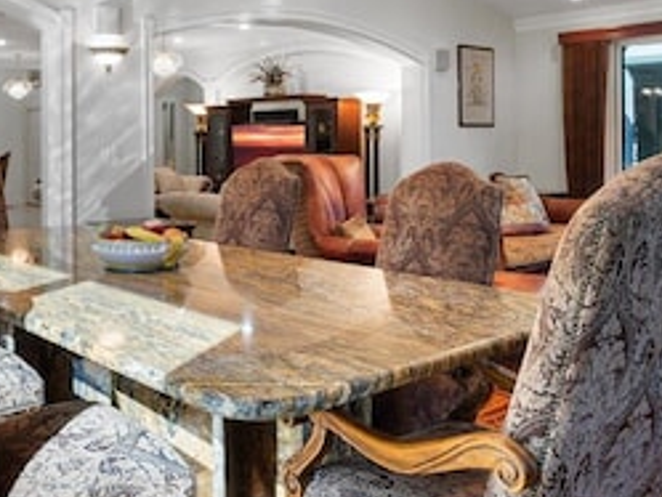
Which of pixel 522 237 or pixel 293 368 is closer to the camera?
pixel 293 368

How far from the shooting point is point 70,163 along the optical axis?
17.1ft

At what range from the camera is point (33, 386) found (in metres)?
2.37

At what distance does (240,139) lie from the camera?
11029mm

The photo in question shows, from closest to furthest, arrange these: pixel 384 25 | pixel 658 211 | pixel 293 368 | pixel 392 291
pixel 658 211 → pixel 293 368 → pixel 392 291 → pixel 384 25

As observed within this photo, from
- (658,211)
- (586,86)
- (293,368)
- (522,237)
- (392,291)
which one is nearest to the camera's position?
(658,211)

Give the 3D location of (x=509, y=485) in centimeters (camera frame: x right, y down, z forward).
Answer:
(25, 34, 131)

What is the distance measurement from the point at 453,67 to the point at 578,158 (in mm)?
1701

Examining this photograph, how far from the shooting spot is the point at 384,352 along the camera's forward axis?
173cm

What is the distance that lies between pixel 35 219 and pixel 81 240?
22.3 ft

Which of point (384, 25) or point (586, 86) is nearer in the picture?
point (384, 25)

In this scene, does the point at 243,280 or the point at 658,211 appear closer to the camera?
the point at 658,211

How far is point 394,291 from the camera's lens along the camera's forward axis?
238cm

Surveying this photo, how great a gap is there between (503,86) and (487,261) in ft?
21.2

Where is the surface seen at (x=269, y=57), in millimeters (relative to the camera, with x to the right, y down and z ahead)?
(-876, -2713, 11083)

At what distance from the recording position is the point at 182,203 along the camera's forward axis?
848 cm

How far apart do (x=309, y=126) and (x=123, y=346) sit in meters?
8.67

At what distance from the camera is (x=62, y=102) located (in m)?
5.15

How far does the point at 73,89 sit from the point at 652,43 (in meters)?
6.07

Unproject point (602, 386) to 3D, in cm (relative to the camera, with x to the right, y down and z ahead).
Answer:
(38, 19, 128)

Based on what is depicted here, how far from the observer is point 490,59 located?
337 inches

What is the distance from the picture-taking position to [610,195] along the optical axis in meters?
1.22

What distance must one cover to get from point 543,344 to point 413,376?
1.45ft
